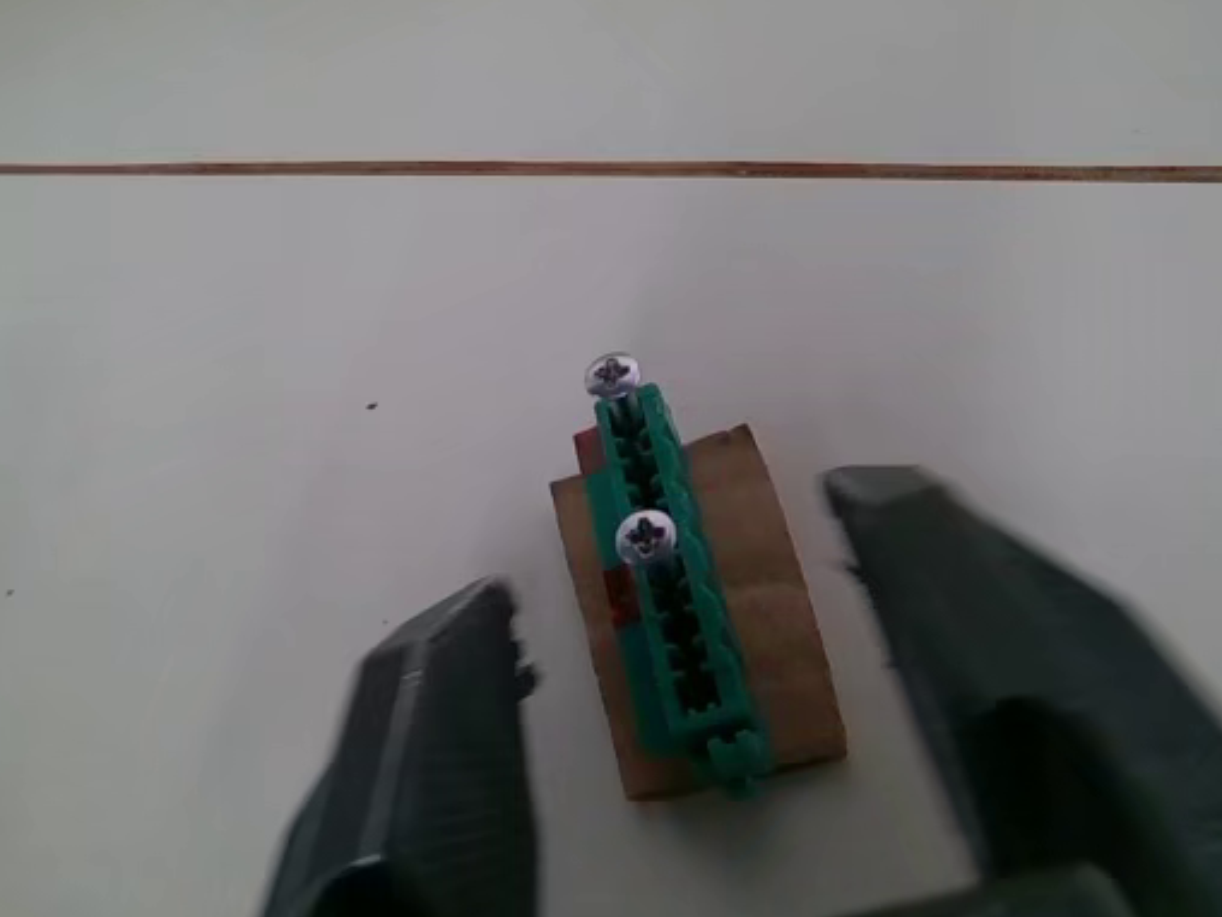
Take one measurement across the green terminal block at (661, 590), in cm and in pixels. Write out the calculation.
Physical size ≈ 4.4 cm
Edges: (604, 399), (718, 782)
Size in pixels = sqrt((718 - 604)^2 + (782 - 399)^2) = 400 px
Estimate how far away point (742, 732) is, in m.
0.086
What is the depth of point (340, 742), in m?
0.080
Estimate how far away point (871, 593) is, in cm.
9.8
